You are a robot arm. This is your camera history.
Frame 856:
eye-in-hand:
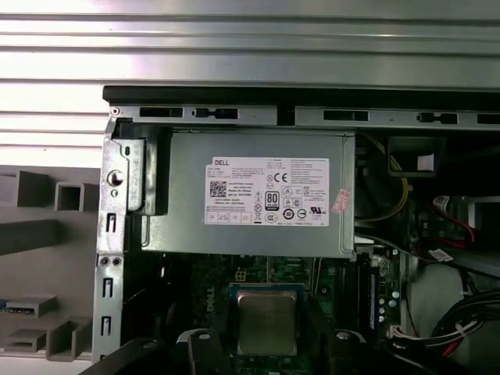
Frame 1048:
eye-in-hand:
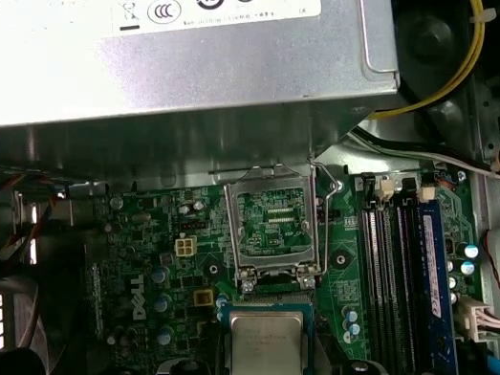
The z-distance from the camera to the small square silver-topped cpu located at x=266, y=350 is 5.9 inches.
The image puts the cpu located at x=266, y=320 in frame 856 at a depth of 5.9 inches.
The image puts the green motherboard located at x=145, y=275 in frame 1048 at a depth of 8.9 inches.
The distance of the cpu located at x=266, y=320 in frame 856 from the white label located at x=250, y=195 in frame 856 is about 3.0 inches.
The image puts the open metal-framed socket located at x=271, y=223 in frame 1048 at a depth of 8.8 inches.
